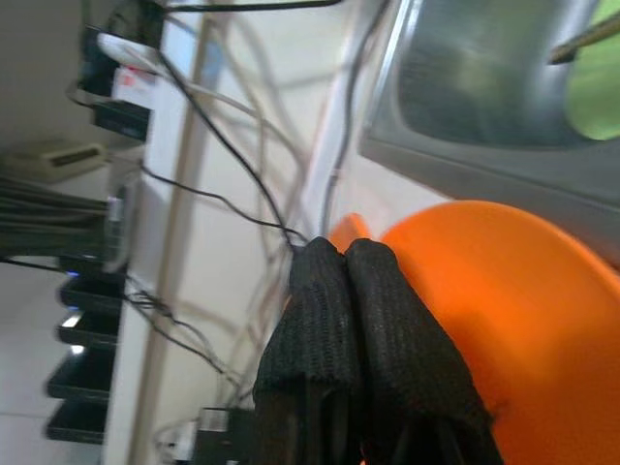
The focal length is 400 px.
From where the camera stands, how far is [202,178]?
1.674ft

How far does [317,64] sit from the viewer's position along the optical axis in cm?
49.0

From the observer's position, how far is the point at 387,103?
1.289 feet

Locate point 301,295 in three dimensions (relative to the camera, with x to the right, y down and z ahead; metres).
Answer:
(-0.003, 0.011, 0.073)

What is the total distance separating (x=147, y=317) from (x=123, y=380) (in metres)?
0.12

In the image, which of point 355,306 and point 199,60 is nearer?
point 355,306

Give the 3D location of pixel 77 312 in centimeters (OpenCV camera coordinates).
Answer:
(-37.9, 11.9, 61.8)

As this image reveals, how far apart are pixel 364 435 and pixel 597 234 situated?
11.2 centimetres

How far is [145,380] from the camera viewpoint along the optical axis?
1.952ft

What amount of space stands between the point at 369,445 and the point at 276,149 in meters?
0.48

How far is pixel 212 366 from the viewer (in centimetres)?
60.3

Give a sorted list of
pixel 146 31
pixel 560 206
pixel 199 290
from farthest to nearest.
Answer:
pixel 199 290 → pixel 146 31 → pixel 560 206

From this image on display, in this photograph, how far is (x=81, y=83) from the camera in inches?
19.63

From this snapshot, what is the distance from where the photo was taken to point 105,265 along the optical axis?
463mm

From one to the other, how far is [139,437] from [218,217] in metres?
0.40

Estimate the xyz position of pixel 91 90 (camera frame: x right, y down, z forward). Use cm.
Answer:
(-29.1, -19.2, 50.4)

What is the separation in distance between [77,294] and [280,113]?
405mm

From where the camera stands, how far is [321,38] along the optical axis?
0.48 metres

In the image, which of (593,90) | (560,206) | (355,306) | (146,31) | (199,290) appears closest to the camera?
(355,306)

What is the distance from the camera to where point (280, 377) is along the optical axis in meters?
0.06

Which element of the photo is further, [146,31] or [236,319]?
[236,319]

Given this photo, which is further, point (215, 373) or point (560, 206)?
point (215, 373)

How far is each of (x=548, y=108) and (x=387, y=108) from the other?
0.509 ft
